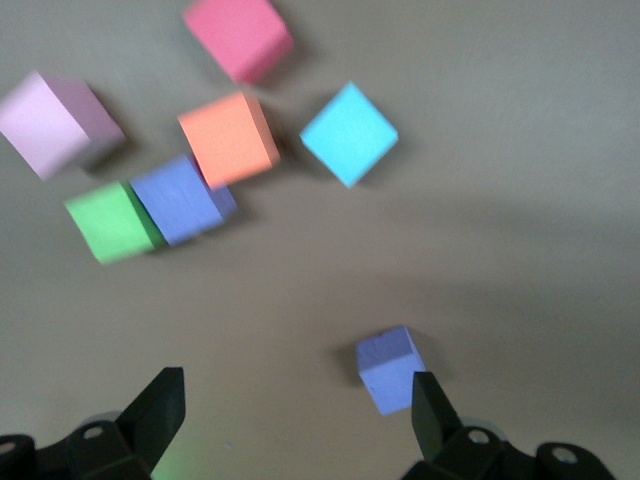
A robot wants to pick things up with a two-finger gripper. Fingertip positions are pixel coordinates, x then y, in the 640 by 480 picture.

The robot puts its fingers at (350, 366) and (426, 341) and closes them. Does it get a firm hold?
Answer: Yes

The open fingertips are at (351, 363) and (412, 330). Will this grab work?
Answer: Yes

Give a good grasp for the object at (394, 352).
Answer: [[354, 375], [430, 358]]

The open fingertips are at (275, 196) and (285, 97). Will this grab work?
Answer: No

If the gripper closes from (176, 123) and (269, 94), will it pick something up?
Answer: Yes

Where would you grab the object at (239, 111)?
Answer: [[229, 91], [239, 189]]

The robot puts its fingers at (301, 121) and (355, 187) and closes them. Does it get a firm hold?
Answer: Yes

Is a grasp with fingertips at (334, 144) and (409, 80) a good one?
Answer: No

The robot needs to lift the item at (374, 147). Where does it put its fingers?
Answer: [[316, 103], [378, 167]]

